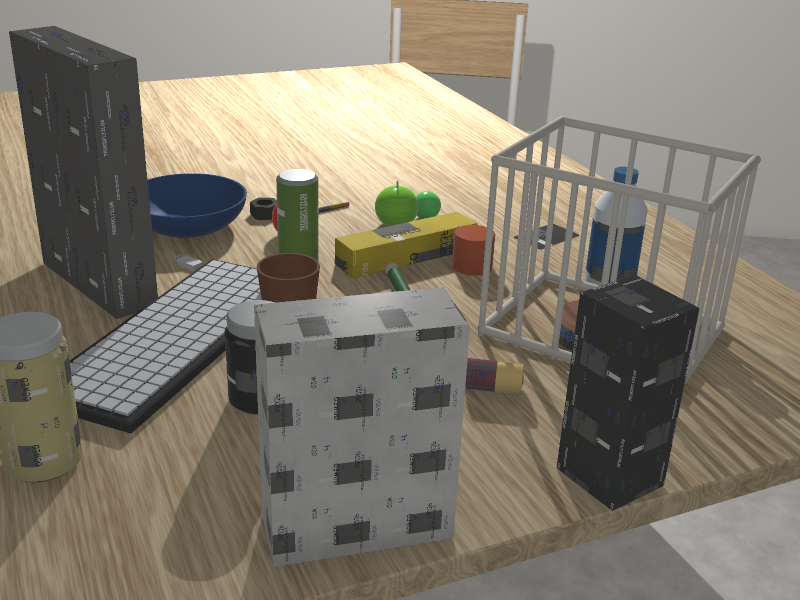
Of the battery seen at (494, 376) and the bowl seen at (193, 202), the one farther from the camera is the bowl.
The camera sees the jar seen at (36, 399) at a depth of 84.0 centimeters.
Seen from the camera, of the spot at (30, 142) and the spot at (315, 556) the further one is the spot at (30, 142).
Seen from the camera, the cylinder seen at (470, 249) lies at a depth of 127.9 centimeters.
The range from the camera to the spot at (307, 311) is 74.9 centimeters.
